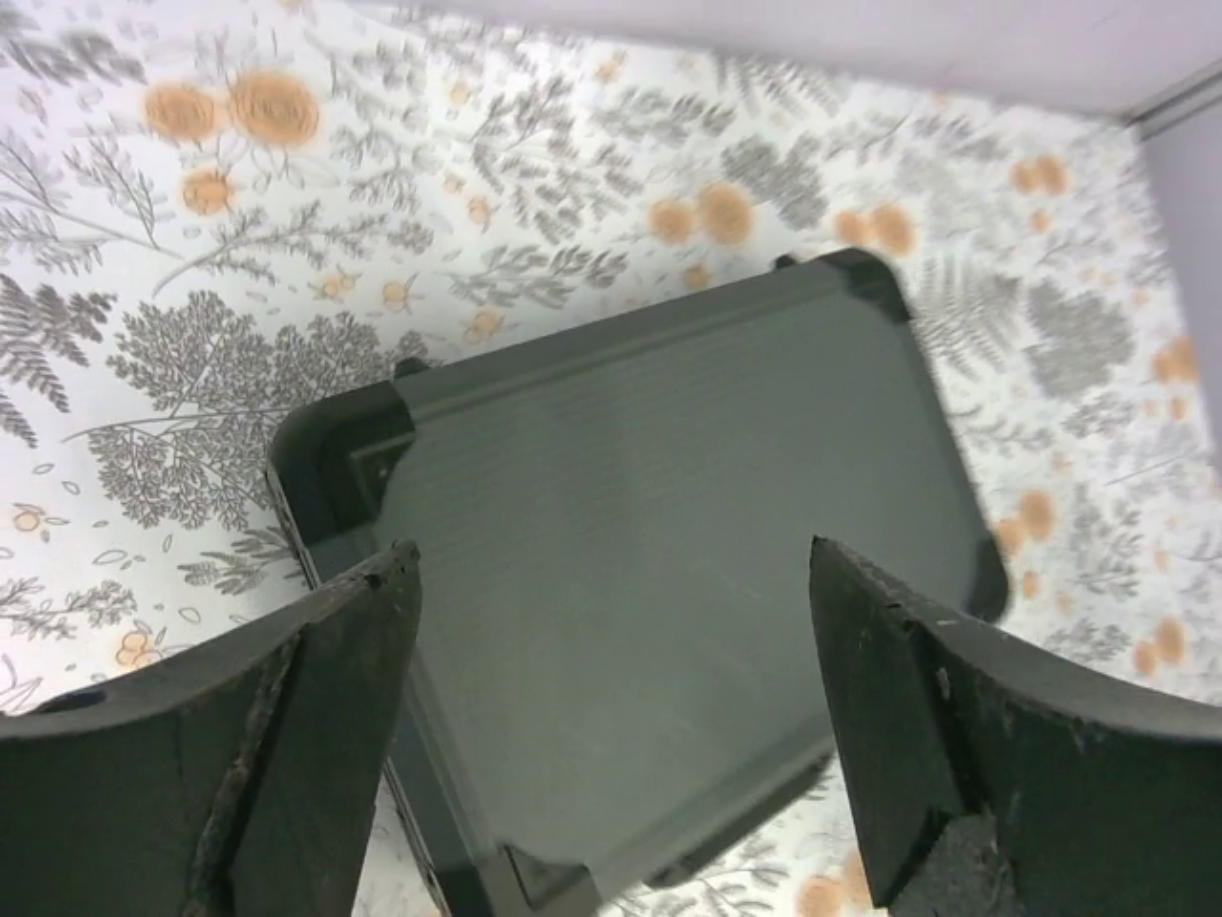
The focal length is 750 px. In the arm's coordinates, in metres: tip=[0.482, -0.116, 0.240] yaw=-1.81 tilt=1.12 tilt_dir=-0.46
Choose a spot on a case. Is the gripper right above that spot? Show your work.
Case: at (613, 488)
Spot straight below the gripper: (459, 585)
Offset right in the image ≈ 0.060 m
Offset up in the image ≈ 0.039 m
Image right, in the arm's axes = (cos(yaw), sin(yaw)) = (cos(-1.81), sin(-1.81)) = (-0.237, -0.972)
Image up, in the arm's axes = (-sin(yaw), cos(yaw)) = (0.972, -0.237)
Move = offset right × image right + offset up × image up = 0.060 × (-0.237, -0.972) + 0.039 × (0.972, -0.237) = (0.024, -0.068) m
Target = tip + move = (0.482, -0.116) + (0.024, -0.068) = (0.506, -0.184) m
Distance to move = √(0.024² + (-0.068)²) = 0.072 m
Lined up (within 0.02 m)? 0.072 ≥ 0.02, so no
